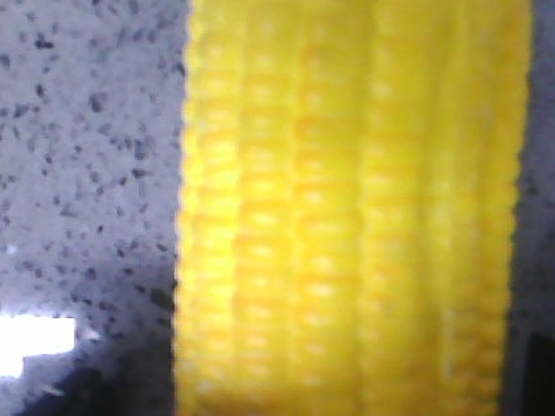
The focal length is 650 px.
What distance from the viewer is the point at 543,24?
0.417ft

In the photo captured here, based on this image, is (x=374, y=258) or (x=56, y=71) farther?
(x=56, y=71)

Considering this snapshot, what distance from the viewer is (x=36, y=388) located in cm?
12.6

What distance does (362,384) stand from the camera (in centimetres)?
8.0

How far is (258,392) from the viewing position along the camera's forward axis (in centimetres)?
8.3

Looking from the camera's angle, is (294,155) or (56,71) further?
(56,71)

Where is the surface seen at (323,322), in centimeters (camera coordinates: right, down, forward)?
(0.6, 1.4, 8.0)

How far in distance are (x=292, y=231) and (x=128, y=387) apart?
63 millimetres

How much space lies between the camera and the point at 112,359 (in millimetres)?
126

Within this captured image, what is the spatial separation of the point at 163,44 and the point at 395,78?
0.060 m

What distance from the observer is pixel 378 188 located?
7.9 centimetres

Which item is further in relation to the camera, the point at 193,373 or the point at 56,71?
the point at 56,71

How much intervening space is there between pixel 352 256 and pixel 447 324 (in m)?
0.015

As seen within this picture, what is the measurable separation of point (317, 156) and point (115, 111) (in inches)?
2.31

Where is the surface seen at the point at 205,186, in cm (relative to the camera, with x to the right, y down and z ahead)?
(-0.9, -0.3, 8.6)

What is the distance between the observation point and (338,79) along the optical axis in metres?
0.079

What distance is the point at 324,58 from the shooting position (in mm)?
80

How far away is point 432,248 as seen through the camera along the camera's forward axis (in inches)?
3.15

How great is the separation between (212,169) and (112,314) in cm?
5.3

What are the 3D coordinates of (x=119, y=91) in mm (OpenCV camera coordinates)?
(-29, -22, 125)
